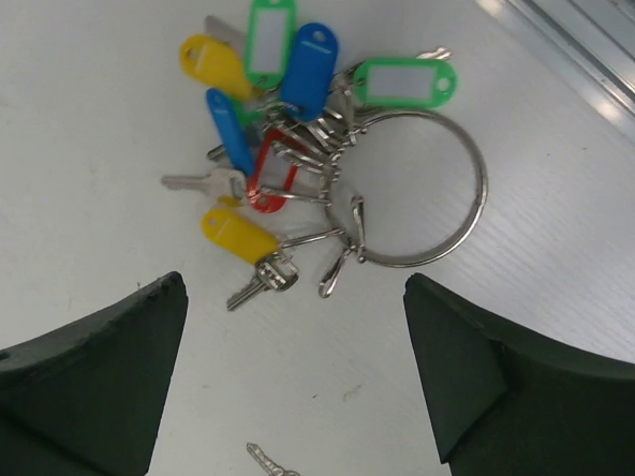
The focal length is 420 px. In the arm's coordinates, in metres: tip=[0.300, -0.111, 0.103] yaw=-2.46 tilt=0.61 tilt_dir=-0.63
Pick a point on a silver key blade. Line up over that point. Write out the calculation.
Silver key blade: pixel (270, 466)
Spot straight below the gripper: (325, 220)
Error right in the picture ≈ -0.036 m
Error up in the picture ≈ -0.182 m
Picture right, in the arm's axes = (cos(yaw), sin(yaw)) = (cos(-2.46), sin(-2.46)) = (-0.777, -0.630)
Picture up, in the arm's axes = (-sin(yaw), cos(yaw)) = (0.630, -0.777)
Move = error right * picture right + error up * picture up = -0.036 * (-0.777, -0.630) + (-0.182) * (0.630, -0.777) = (-0.087, 0.164) m
New position = tip + move = (0.300, -0.111) + (-0.087, 0.164) = (0.213, 0.053) m
Distance to move = sqrt((-0.087)^2 + 0.164^2) = 0.186 m
Lined up to begin with (within 0.02 m)? 0.186 >= 0.02, so no
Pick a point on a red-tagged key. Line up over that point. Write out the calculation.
Red-tagged key: pixel (272, 170)
Spot straight below the gripper: (325, 220)
Error right in the picture ≈ -0.028 m
Error up in the picture ≈ 0.027 m
Picture right, in the arm's axes = (cos(yaw), sin(yaw)) = (cos(-2.46), sin(-2.46)) = (-0.777, -0.630)
Picture up, in the arm's axes = (-sin(yaw), cos(yaw)) = (0.630, -0.777)
Move = error right * picture right + error up * picture up = -0.028 * (-0.777, -0.630) + 0.027 * (0.630, -0.777) = (0.039, -0.003) m
New position = tip + move = (0.300, -0.111) + (0.039, -0.003) = (0.339, -0.114) m
Distance to move = sqrt(0.039^2 + (-0.003)^2) = 0.039 m
Lined up to begin with (within 0.02 m)? 0.039 >= 0.02, so no
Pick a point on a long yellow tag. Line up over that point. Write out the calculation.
Long yellow tag: pixel (210, 61)
Spot straight below the gripper: (325, 220)
Error right in the picture ≈ -0.058 m
Error up in the picture ≈ 0.082 m
Picture right, in the arm's axes = (cos(yaw), sin(yaw)) = (cos(-2.46), sin(-2.46)) = (-0.777, -0.630)
Picture up, in the arm's axes = (-sin(yaw), cos(yaw)) = (0.630, -0.777)
Move = error right * picture right + error up * picture up = -0.058 * (-0.777, -0.630) + 0.082 * (0.630, -0.777) = (0.097, -0.027) m
New position = tip + move = (0.300, -0.111) + (0.097, -0.027) = (0.397, -0.138) m
Distance to move = sqrt(0.097^2 + (-0.027)^2) = 0.101 m
Lined up to begin with (within 0.02 m)? 0.101 >= 0.02, so no
